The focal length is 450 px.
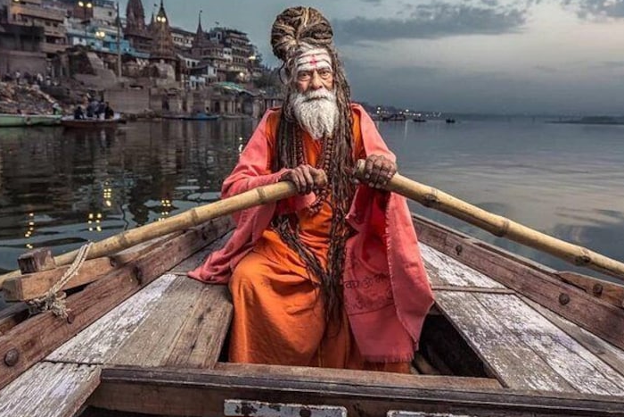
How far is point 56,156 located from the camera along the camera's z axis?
790 inches

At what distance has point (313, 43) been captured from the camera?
3135mm

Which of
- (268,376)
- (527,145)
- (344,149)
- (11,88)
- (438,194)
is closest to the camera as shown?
(268,376)

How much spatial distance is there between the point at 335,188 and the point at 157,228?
1.18m

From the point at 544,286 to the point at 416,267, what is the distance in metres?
1.04

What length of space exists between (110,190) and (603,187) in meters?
19.7

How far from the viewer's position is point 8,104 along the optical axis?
40.4 meters

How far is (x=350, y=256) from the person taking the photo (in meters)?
2.86

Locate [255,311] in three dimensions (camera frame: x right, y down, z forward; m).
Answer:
(-0.34, 0.61, 2.67)

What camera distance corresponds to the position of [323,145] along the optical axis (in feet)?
10.4

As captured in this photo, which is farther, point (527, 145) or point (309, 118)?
point (527, 145)

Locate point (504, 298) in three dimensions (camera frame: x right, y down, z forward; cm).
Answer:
(129, 60, 299)

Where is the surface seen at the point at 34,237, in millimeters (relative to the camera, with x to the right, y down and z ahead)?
(-4952, 526, 8054)

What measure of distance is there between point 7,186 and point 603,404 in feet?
49.0

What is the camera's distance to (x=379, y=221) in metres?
2.88

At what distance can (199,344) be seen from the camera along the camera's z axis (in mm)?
2208

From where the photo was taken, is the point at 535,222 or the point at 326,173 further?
the point at 535,222

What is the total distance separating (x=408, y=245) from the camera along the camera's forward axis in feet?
8.66

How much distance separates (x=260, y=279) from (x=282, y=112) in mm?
1279

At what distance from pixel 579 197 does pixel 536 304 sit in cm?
1632

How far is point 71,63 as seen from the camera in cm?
5687

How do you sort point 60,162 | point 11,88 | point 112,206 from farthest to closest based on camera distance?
point 11,88, point 60,162, point 112,206

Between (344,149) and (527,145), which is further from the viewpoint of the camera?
(527,145)
